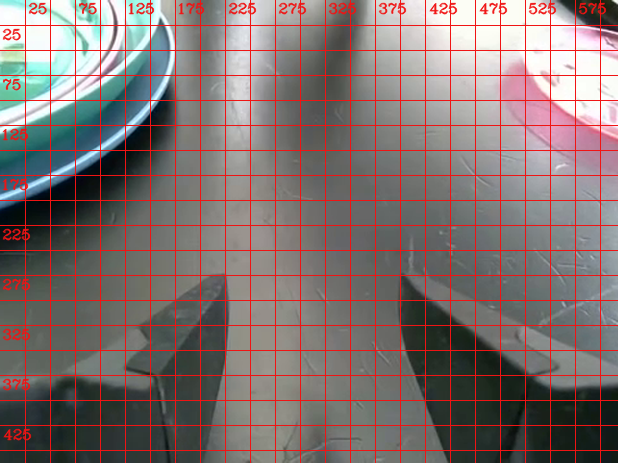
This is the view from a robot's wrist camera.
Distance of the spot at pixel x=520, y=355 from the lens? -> about 0.067 metres
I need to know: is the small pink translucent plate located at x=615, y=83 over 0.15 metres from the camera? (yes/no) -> yes
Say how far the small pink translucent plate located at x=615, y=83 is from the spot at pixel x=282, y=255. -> about 0.304 metres
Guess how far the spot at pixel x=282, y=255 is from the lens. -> about 0.190 metres
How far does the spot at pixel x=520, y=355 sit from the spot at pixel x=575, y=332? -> about 0.155 metres
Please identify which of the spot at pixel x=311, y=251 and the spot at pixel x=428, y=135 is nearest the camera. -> the spot at pixel x=311, y=251
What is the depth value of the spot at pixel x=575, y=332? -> about 0.194 metres
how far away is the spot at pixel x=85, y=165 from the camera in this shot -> about 0.175 metres
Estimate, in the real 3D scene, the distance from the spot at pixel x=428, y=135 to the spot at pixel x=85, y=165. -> about 0.200 metres
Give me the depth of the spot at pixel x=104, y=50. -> about 0.198 metres
